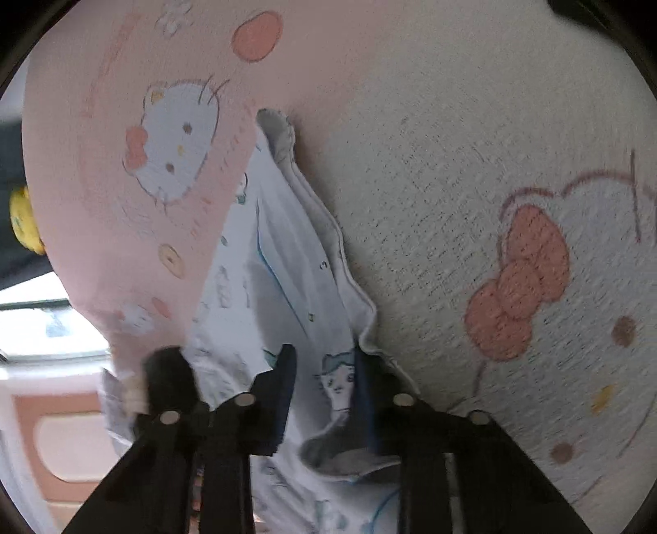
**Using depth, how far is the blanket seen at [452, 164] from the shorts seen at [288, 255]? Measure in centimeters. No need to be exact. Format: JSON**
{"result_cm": 9}

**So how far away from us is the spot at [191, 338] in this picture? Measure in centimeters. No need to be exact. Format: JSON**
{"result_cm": 34}

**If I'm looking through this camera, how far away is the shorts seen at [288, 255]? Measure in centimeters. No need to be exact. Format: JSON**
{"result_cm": 13}

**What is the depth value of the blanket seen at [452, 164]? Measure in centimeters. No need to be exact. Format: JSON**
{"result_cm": 6}

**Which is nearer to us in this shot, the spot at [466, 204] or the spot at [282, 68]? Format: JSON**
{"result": "spot at [466, 204]"}

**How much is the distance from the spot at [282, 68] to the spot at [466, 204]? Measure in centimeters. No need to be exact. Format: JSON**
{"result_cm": 16}

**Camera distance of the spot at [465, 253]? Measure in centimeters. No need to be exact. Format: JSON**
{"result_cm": 7}

